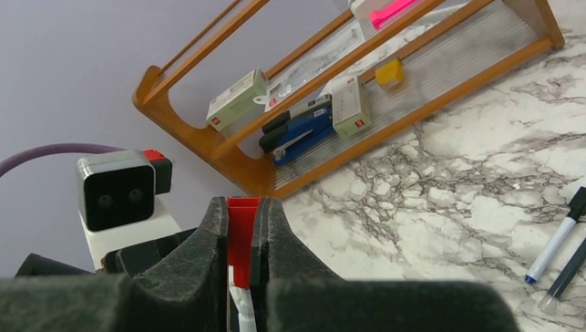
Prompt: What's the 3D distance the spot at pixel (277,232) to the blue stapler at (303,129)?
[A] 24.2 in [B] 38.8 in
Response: A

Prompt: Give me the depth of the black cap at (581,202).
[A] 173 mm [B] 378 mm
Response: B

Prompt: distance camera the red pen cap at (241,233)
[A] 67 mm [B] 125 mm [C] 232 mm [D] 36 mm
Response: B

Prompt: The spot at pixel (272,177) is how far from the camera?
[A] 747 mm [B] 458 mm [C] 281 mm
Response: A

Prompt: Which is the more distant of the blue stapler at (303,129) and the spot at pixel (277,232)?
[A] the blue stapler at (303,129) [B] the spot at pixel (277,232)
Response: A

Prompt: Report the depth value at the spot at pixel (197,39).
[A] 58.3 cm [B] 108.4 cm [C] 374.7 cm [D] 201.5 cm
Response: A

